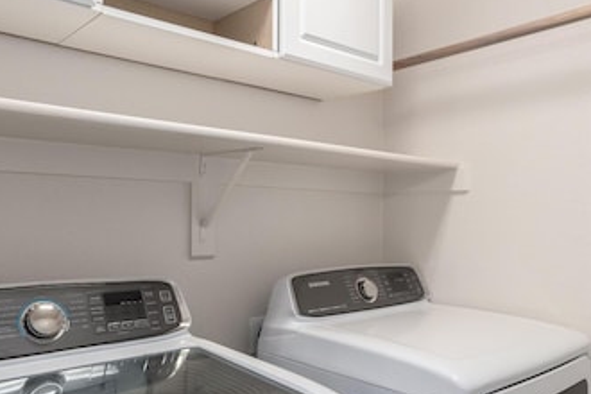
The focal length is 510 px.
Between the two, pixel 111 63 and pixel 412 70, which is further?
pixel 412 70

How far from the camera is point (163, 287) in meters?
1.34

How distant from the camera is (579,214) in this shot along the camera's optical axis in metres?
1.57

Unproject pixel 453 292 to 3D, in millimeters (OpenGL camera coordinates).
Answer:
(606, -368, -1895)

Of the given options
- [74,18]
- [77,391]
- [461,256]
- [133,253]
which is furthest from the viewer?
[461,256]

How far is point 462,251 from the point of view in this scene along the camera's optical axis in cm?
187

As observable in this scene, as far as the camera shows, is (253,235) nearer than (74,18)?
No

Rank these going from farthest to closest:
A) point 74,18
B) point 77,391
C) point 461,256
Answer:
1. point 461,256
2. point 74,18
3. point 77,391

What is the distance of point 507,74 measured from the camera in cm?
177

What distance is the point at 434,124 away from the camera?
2.02 m

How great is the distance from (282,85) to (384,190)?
0.71 m

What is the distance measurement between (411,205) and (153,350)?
1268mm

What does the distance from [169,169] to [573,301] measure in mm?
1337

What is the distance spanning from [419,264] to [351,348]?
89 centimetres

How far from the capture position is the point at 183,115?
1656 millimetres

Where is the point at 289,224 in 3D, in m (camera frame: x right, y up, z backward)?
(-0.02, -0.11, -1.89)

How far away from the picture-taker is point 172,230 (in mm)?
1607

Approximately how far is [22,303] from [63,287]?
0.10 metres

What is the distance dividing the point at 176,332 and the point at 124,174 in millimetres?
508

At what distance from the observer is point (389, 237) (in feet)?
7.19

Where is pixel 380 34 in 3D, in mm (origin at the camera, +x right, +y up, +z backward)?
(289, 541, -1733)

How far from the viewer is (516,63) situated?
175cm

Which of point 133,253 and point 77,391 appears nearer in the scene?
point 77,391
